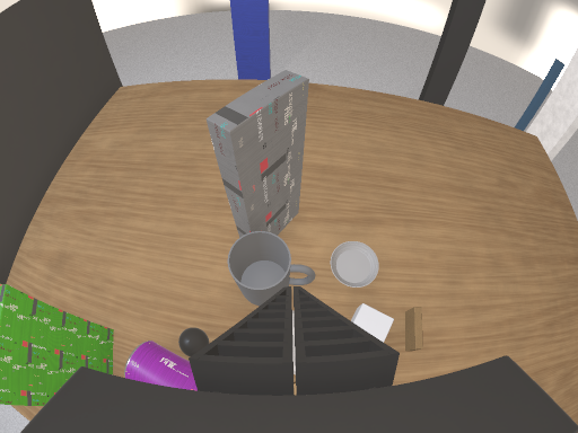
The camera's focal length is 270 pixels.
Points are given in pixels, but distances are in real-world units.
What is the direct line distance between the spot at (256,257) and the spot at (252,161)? 185 millimetres.
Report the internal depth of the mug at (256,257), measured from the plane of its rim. 90 millimetres.
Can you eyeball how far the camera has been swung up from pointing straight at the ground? 31°.
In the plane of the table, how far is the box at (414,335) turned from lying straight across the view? 84°.
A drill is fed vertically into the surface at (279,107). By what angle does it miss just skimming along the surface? 0°.
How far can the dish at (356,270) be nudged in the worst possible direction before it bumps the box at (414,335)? 72 millimetres.
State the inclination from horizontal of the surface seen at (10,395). 90°.
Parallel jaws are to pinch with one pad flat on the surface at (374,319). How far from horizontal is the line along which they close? 90°.
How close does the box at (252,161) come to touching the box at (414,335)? 237 millimetres.
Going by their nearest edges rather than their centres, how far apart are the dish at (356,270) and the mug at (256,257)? 44 millimetres.
